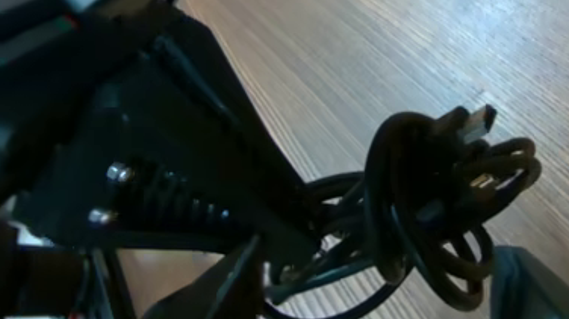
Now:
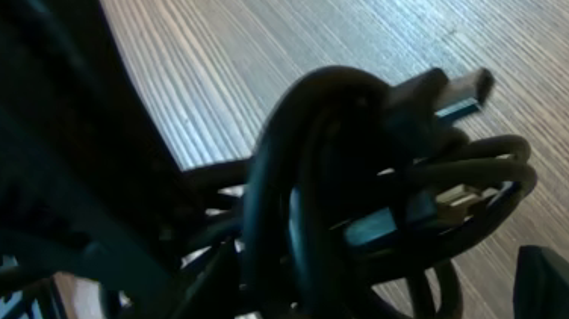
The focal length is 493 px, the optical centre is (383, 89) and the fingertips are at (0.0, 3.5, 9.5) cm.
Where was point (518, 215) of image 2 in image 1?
[550, 252]
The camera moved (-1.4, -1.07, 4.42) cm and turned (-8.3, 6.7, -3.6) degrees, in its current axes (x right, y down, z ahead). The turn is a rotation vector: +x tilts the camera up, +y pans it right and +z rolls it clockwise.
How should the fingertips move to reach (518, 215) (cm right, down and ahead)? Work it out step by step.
Same point in image 1: (550, 252)
Lens distortion: small
Corrected for the turn = (550, 252) rotated by (8.3, -6.7, 3.6) degrees = (475, 180)
Parallax in x = 475 - 518 = -43 px
Pixels from centre = 475 - 383 = 92 px
Depth = (focal length * move right - pixels from centre * move ahead) / parallax = (493 * (-1.4) - 92 * 4.42) / (-43) = (-690.2 - 406.64) / (-43) = -1096.84 / (-43) = 25.5 cm
Right of the camera = (x - centre x) * depth / focal length = (518 - 383) * 25.5 / 493 = 7.0 cm
Down from the camera = (y - centre y) * depth / focal length = (215 - 89) * 25.5 / 493 = 6.5 cm
Offset = (right, down, depth) - fingertips = (7.0, 6.5, 25.5) - (0.0, 3.5, 9.5) = (7.0, 3.0, 16.0) cm
Would closing now pinch that exact spot? no
